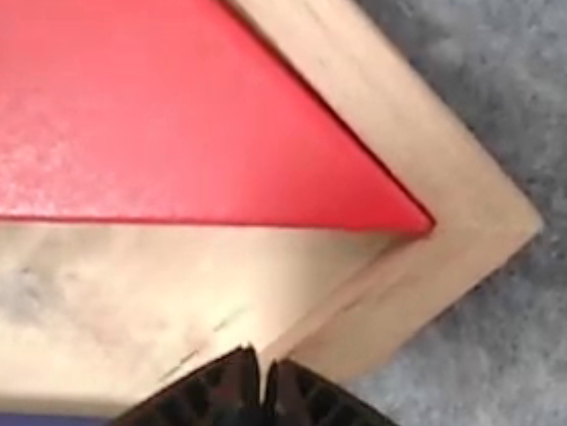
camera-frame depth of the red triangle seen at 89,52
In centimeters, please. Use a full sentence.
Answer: The red triangle seen at 89,52 is at a depth of 11.8 centimetres.
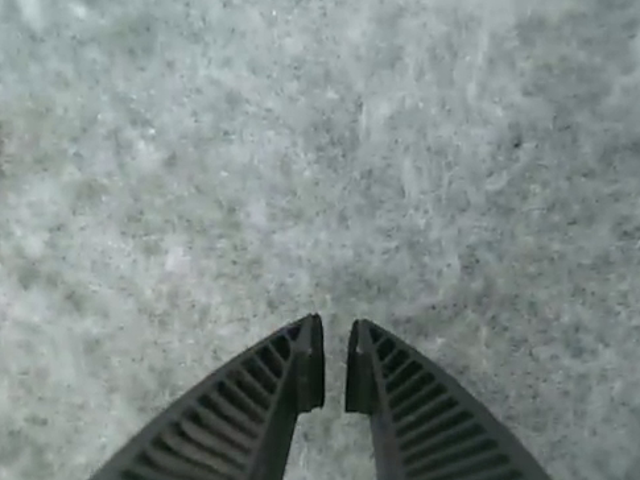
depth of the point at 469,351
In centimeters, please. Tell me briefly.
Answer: The point at 469,351 is at a depth of 13.7 centimetres.
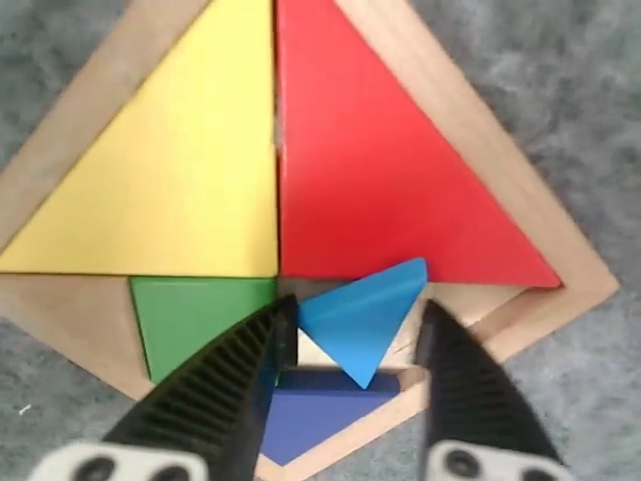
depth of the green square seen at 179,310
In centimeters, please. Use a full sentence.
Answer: The green square seen at 179,310 is at a depth of 11.4 centimetres.
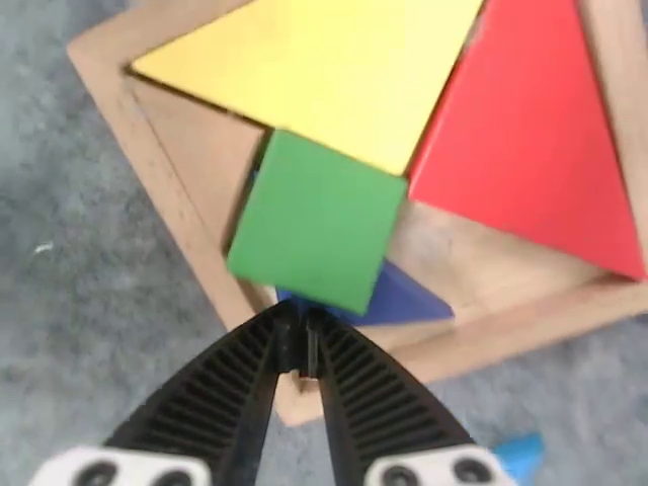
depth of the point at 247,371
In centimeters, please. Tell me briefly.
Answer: The point at 247,371 is at a depth of 9.8 centimetres.
